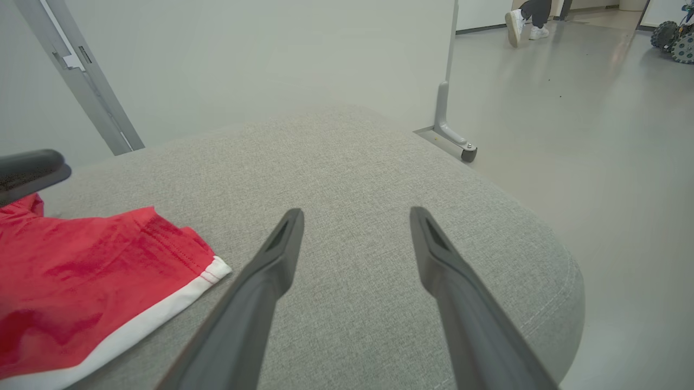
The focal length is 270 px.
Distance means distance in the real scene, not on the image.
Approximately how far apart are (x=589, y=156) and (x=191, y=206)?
1272mm

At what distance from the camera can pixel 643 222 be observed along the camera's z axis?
27.59 inches

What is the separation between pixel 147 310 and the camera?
0.594ft

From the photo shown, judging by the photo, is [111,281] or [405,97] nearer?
[111,281]

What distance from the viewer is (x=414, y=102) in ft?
3.15

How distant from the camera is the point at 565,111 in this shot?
126.2 cm

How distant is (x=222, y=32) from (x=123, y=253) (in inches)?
24.09

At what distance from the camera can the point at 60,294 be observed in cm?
18.6

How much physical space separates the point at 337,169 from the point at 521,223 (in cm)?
19.8

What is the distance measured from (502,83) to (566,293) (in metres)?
1.81

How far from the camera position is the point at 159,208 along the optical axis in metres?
0.28

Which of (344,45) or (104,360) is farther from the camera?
(344,45)

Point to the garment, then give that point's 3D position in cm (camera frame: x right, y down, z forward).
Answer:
(82,282), at (-20.7, 7.0, 20.0)

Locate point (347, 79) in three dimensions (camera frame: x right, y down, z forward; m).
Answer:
(0.003, -0.350, 0.813)

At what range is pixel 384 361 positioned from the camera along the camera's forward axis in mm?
172

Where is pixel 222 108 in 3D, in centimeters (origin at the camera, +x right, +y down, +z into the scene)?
(-33.6, -23.3, 71.9)

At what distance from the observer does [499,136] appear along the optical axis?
3.729 ft

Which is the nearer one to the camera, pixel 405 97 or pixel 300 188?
pixel 300 188
